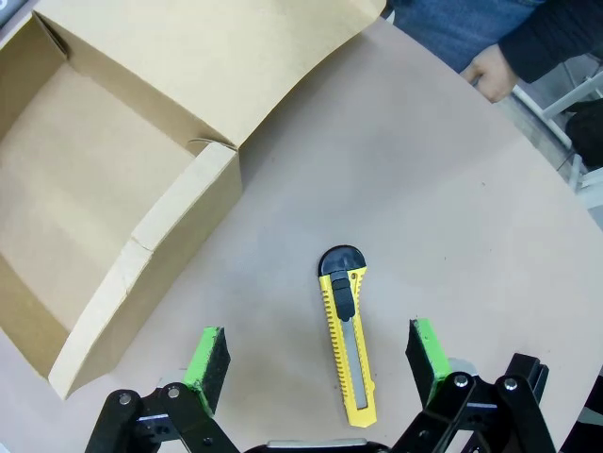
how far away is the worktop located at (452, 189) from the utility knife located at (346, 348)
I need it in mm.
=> roughly 168 millimeters
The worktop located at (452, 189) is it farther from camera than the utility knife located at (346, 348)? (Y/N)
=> Y
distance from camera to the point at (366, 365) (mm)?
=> roughly 247 millimeters
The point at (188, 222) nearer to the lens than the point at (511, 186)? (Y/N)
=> Y
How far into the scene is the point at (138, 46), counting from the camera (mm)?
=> roughly 182 millimeters
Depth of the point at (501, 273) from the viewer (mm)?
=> roughly 281 millimeters
